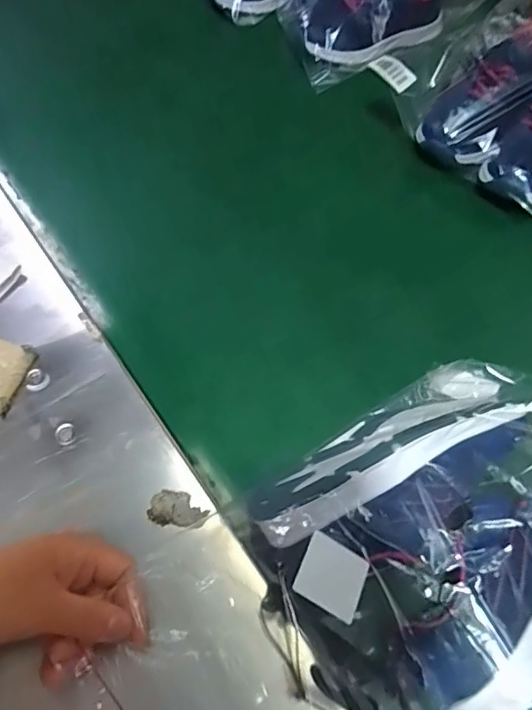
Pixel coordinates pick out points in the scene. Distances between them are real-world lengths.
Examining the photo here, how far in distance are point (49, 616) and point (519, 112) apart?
604mm

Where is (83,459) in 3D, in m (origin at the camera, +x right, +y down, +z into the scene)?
(-0.137, 0.078, 0.384)

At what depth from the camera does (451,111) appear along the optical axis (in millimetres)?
550

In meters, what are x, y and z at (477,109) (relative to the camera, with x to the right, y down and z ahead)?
(0.223, -0.259, 0.542)

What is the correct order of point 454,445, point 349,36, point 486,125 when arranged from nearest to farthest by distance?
1. point 454,445
2. point 486,125
3. point 349,36

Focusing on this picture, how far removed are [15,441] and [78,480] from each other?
6.1 centimetres

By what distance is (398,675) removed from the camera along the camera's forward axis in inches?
12.27

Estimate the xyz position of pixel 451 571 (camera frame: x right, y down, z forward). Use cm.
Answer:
(10.4, 12.2, 29.3)

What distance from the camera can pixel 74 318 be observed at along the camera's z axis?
44.9cm

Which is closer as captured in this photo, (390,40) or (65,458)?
(65,458)

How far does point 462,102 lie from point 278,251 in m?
0.314

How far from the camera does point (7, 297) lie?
464 mm

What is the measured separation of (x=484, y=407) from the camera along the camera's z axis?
0.351m

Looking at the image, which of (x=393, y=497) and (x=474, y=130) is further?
(x=474, y=130)

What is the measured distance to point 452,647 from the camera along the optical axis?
0.928ft

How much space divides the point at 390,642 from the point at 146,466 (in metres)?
0.200

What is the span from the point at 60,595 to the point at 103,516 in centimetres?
8.2

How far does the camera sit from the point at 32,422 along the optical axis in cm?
39.7

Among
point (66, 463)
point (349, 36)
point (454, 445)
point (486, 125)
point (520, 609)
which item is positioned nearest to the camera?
point (520, 609)

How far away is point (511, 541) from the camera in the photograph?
1.029 feet

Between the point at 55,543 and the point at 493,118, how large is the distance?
1.842 feet

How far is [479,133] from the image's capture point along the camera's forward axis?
1.769ft

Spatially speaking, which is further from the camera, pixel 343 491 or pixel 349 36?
pixel 349 36
